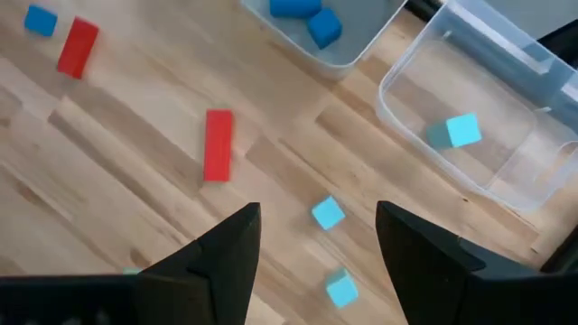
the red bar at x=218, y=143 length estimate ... 9.4 centimetres
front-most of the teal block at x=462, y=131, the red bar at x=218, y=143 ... The teal block
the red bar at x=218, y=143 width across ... 3.5 centimetres
